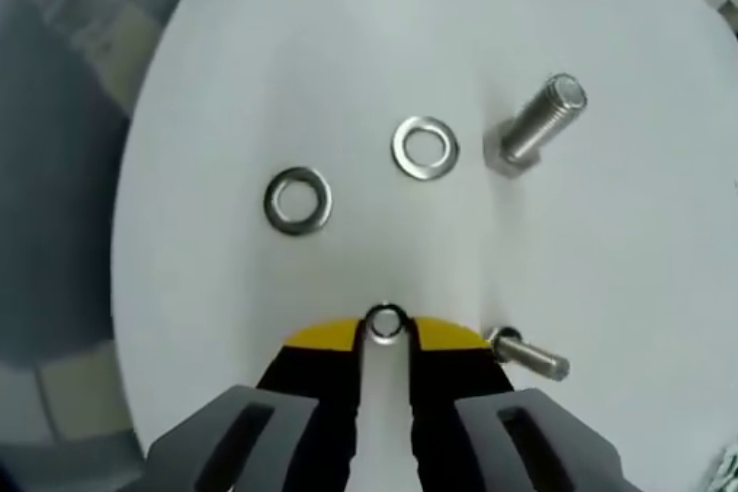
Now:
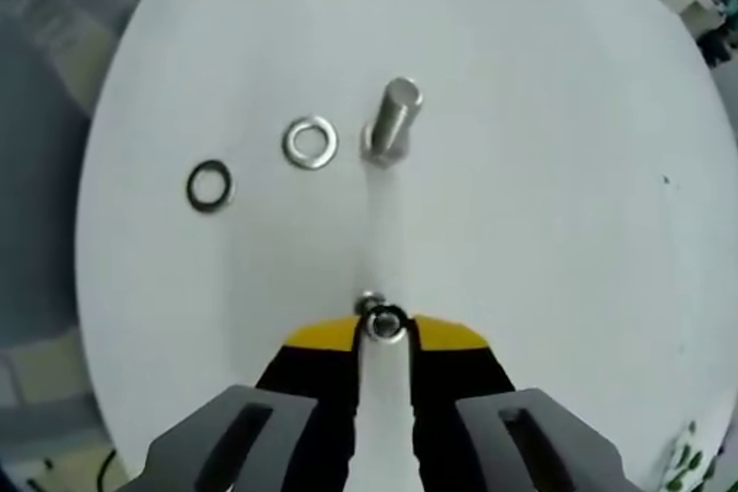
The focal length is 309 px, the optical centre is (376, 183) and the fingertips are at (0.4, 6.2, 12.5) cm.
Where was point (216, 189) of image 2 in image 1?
[305, 204]
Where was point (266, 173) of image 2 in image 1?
[370, 184]
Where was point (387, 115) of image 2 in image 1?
[539, 114]
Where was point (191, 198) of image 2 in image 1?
[268, 212]
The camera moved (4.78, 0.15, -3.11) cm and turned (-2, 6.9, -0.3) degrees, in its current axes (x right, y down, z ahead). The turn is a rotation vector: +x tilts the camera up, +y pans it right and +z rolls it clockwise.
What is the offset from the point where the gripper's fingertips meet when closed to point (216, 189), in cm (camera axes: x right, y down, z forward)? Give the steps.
Match in image 1: (305, 204)
Lens distortion: too large to triangulate
Depth by eye ≈ 17.9 cm
Right of the camera ≈ -10.3 cm
Down from the camera ≈ 0.4 cm
Offset = (right, down, depth) - fingertips = (-10.3, 0.4, 17.9) - (0.4, 6.2, 12.5) = (-10.7, -5.8, 5.4) cm
Between the fingers? no
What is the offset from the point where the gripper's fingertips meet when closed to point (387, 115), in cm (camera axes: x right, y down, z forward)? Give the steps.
Match in image 1: (539, 114)
Lens distortion: too large to triangulate
Depth by eye ≈ 15.1 cm
Right of the camera = (x - centre x) * depth / focal length = (387 - 376) * 15.1 / 309 = 0.5 cm
Down from the camera = (y - centre y) * depth / focal length = (115 - 183) * 15.1 / 309 = -3.3 cm
Offset = (right, down, depth) - fingertips = (0.5, -3.3, 15.1) - (0.4, 6.2, 12.5) = (0.1, -9.5, 2.6) cm
Between the fingers? no
